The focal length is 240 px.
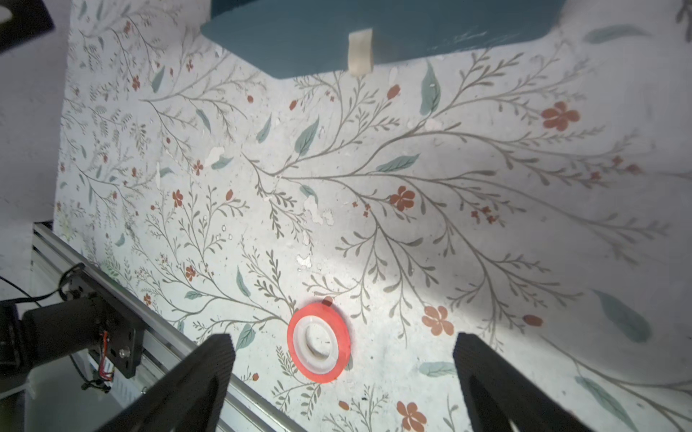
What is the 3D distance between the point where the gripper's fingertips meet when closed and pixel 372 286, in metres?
0.079

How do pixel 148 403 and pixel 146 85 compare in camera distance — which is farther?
pixel 146 85

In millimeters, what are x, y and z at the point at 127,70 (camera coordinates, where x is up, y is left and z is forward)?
(174, 286, 320)

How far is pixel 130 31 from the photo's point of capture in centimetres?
31.7

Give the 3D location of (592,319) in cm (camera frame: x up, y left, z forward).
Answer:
(-5.0, -12.5, 12.1)

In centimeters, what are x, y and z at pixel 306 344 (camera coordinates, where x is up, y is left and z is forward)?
(-10.1, 2.9, 19.6)

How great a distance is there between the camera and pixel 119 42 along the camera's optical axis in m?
0.330

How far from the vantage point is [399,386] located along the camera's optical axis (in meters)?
0.163

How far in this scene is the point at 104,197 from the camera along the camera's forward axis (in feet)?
1.143

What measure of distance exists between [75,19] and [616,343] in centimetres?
72.7

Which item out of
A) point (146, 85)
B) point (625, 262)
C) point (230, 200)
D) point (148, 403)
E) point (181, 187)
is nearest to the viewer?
point (148, 403)

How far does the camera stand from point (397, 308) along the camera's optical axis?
164mm

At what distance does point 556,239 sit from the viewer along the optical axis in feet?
0.417

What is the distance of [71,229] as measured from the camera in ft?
1.316

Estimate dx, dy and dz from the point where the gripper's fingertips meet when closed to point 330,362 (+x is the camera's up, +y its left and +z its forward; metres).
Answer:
(-0.054, 0.010, 0.085)

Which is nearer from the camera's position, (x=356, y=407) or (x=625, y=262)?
(x=625, y=262)

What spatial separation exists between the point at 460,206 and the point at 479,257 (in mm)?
30

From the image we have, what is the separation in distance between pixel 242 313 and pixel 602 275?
0.837 ft

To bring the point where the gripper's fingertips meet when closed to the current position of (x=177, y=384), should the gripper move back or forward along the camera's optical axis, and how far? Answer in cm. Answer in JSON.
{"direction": "back", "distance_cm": 2.6}

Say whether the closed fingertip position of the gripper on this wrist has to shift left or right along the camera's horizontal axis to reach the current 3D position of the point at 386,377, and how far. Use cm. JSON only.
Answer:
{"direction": "right", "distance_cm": 3.0}

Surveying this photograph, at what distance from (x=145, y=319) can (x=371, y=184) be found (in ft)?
1.077

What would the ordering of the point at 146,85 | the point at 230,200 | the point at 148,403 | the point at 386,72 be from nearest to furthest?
the point at 148,403 → the point at 386,72 → the point at 230,200 → the point at 146,85

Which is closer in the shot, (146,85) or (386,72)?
(386,72)

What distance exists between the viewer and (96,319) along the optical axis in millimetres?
321

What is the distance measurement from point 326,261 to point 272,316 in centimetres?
7.5

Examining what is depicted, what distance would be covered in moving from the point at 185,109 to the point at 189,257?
0.151 m

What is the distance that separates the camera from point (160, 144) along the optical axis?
0.287 m
